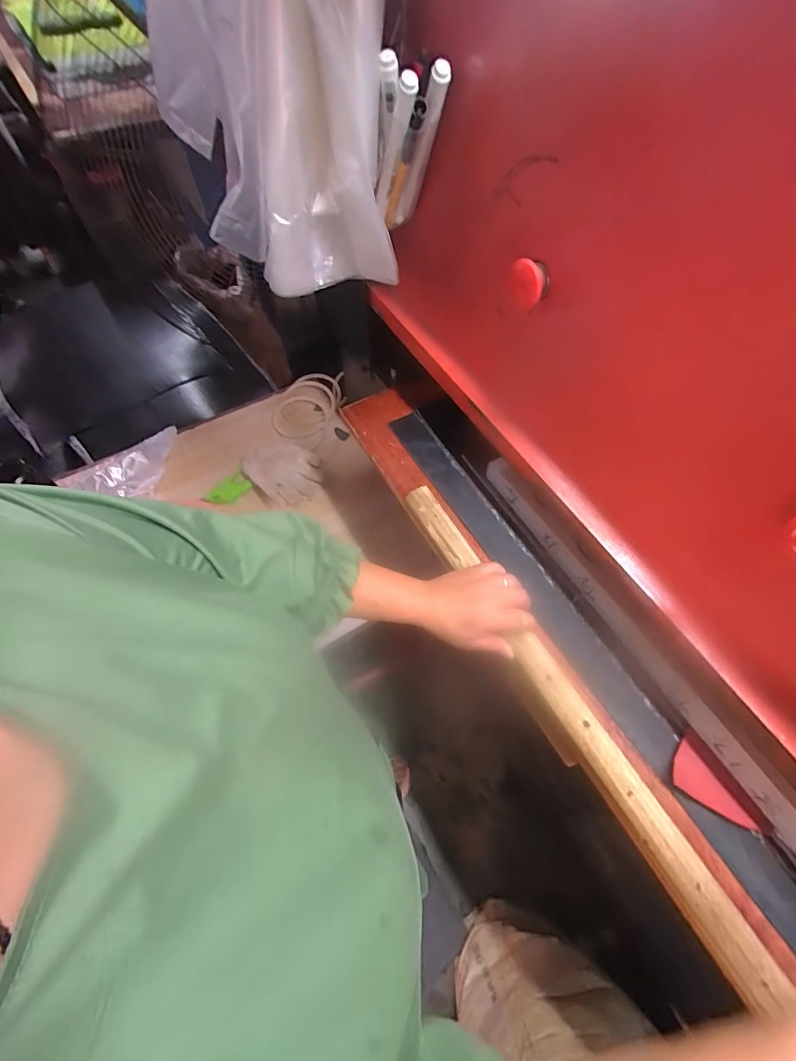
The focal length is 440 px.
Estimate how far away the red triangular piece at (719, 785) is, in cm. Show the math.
Opposite edges: (682, 736), (768, 836)
Real span ~ 12.8 cm
Span in pixels = sqrt((768 - 682)**2 + (836 - 736)**2) = 132 px
Distance = focal length * real span / span in pixels = 440 * 12.8 / 132 = 42.7 cm
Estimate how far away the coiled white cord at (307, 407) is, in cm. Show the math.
Opposite edges: (274, 407), (341, 407)
Real span ~ 15.9 cm
Span in pixels = 341 - 274 = 67 px
Distance = focal length * real span / span in pixels = 440 * 15.9 / 67 = 104.4 cm
